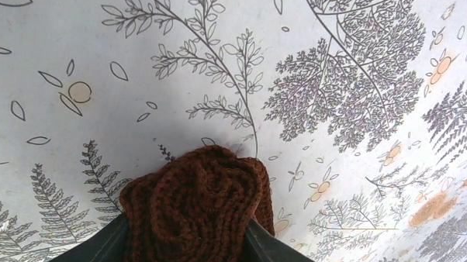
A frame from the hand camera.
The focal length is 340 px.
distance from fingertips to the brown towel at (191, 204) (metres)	0.018
